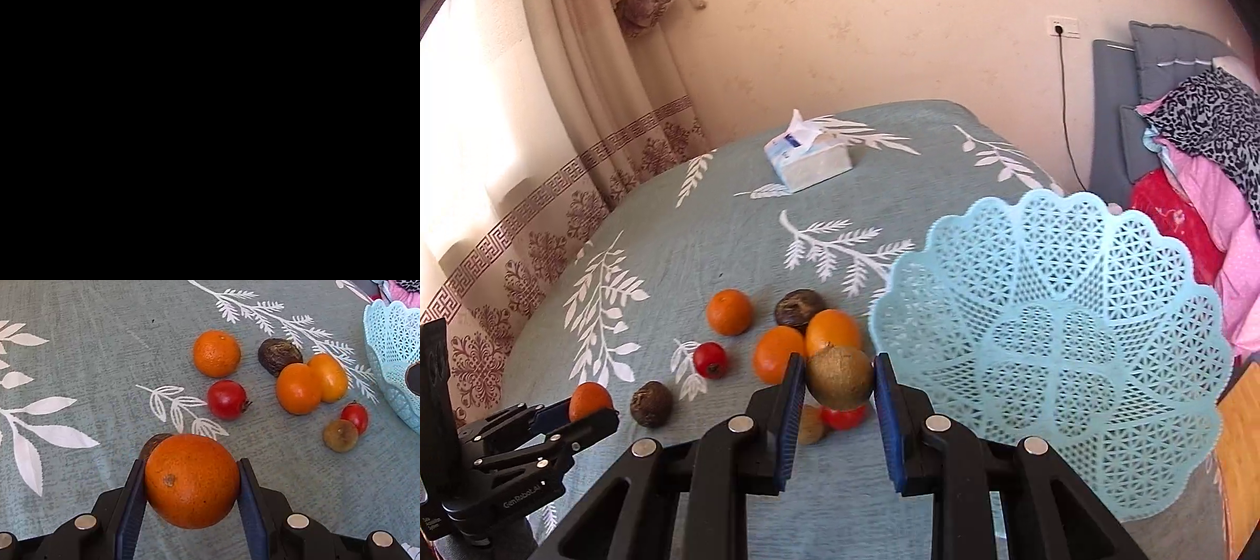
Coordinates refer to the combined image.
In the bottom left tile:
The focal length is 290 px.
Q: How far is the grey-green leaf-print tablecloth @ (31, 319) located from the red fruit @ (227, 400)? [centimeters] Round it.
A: Around 21 cm.
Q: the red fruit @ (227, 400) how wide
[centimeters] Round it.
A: 3 cm or so.
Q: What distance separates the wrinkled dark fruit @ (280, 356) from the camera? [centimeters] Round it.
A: It's about 24 cm away.
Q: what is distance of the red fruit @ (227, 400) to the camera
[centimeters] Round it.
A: It's roughly 20 cm from the lens.
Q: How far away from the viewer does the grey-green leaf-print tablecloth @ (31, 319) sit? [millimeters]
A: 255 mm or so.
